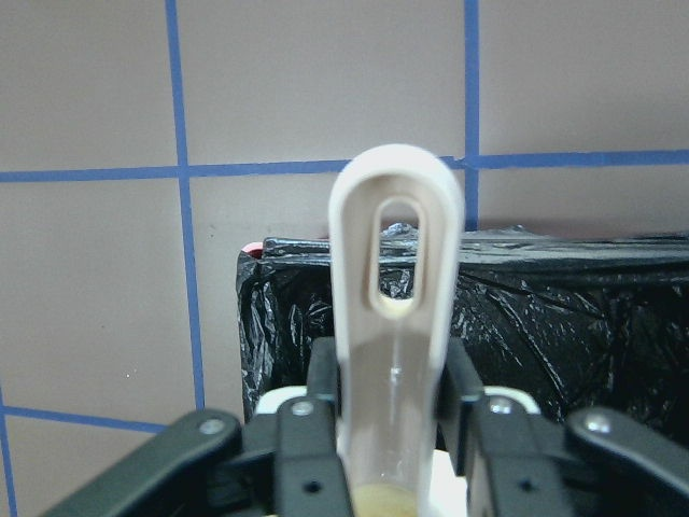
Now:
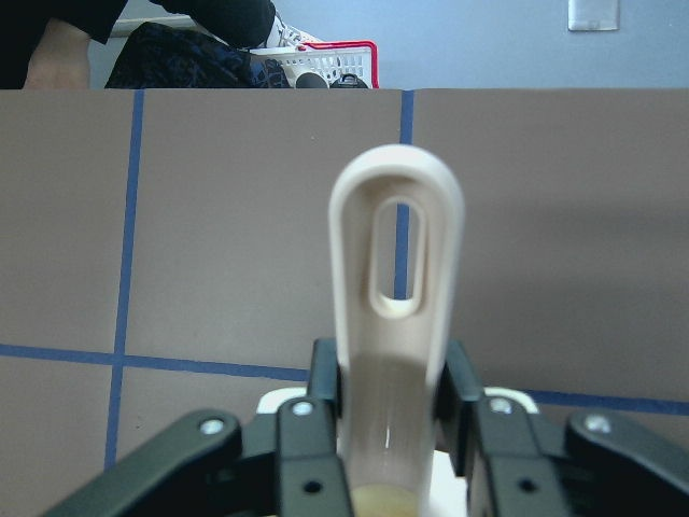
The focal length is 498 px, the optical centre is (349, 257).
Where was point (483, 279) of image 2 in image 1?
[564, 31]
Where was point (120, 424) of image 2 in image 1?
[195, 235]
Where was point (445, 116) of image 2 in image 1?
out of view
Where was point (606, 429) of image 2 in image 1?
on the gripper
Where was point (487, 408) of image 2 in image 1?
on the gripper
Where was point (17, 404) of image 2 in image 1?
[98, 227]
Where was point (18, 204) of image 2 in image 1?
[60, 26]
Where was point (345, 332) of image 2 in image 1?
moved
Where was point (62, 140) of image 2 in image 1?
out of view
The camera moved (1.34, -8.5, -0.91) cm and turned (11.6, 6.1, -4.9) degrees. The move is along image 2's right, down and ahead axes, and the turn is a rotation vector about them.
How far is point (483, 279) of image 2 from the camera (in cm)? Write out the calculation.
In image 1: (564, 31)
Lens distortion: small
With the camera's turn undone = (564, 31) rotated by (-11.6, -6.1, 4.9) degrees = (505, 165)
Disparity in y = 165 - 279 = -114 px
Pixels from centre = 165 - 257 = -92 px
Depth = (focal length · move down - pixels from centre · move ahead) / disparity = (498 · (-8.5) - (-92) · (-0.91)) / (-114) = (-4233 - 83.72) / (-114) = -4316.72 / (-114) = 37.9 cm
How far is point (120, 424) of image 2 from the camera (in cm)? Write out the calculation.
In image 1: (195, 235)
Lens distortion: small
With the camera's turn undone = (195, 235) rotated by (-11.6, -6.1, 4.9) degrees = (131, 321)
Disparity in y = 321 - 424 = -103 px
Pixels from centre = 321 - 257 = 64 px
Depth = (focal length · move down - pixels from centre · move ahead) / disparity = (498 · (-8.5) - 64 · (-0.91)) / (-103) = (-4233 - (-58.24)) / (-103) = -4174.76 / (-103) = 40.5 cm
